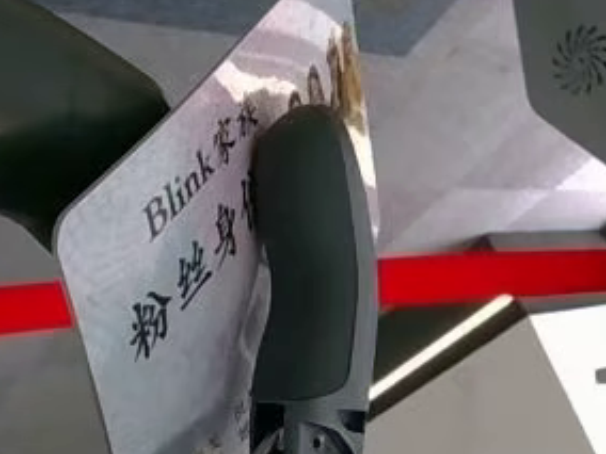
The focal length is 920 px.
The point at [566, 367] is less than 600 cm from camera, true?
yes
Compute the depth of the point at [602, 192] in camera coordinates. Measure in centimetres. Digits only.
336.9
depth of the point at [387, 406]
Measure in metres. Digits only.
3.479
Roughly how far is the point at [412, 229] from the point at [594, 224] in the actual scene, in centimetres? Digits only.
104.1
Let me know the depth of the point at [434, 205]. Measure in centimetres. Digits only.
284.8
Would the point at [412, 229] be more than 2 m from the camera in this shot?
yes
